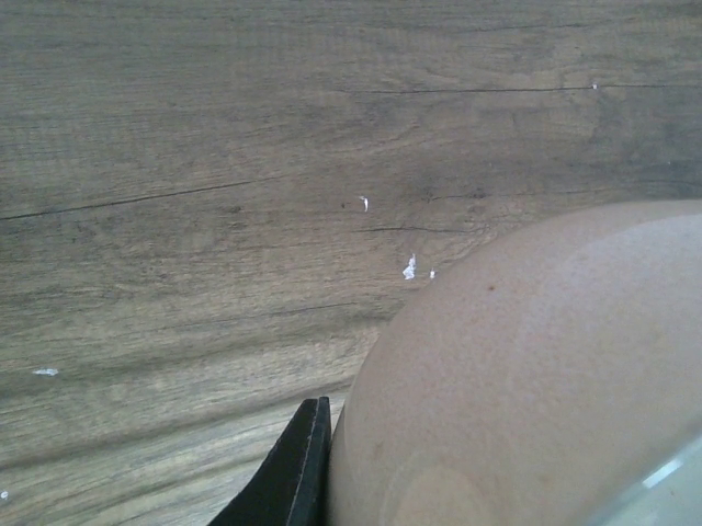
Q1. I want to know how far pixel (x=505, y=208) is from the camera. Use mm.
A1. 312 mm

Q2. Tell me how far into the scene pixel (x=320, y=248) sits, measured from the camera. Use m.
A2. 0.262 m

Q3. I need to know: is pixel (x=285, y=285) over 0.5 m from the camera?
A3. No

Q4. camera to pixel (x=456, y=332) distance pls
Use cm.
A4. 6.8 cm

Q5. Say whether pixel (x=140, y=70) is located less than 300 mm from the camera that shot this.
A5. Yes

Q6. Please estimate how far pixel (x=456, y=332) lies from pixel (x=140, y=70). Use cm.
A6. 23.5 cm

